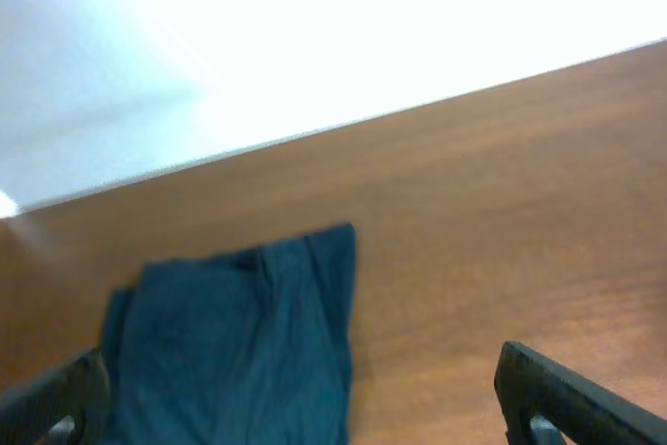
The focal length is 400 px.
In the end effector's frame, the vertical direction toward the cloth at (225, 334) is down.
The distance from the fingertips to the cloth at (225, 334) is 34.2 centimeters.
